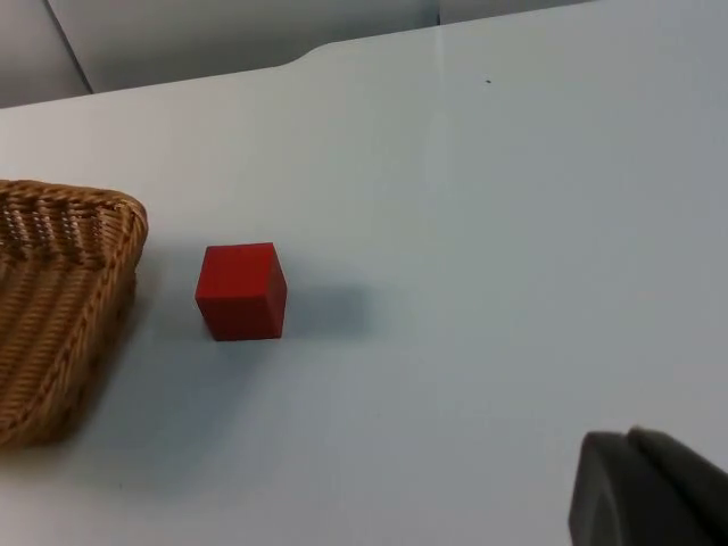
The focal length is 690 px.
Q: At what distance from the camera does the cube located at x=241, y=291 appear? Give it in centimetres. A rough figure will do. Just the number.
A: 46
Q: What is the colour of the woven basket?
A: Brown.
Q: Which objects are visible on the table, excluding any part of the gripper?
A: A wicker basket and a red cube.
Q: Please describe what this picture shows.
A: The picture shows a red cube beside a brown wicker basket on a pale, smooth surface, with a dark gripper part visible in the lower right corner.
